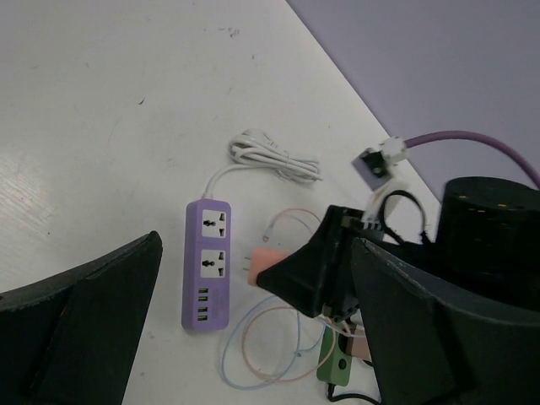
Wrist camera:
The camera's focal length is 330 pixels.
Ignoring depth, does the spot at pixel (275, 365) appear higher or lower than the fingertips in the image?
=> Lower.
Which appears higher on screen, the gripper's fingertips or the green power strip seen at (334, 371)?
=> The gripper's fingertips.
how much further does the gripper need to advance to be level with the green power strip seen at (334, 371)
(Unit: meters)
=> 0.042 meters.
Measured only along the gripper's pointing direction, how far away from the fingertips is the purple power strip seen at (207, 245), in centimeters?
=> 13.7 centimeters.
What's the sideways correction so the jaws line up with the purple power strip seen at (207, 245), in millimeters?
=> 71 millimeters left.
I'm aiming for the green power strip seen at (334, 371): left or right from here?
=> Right.
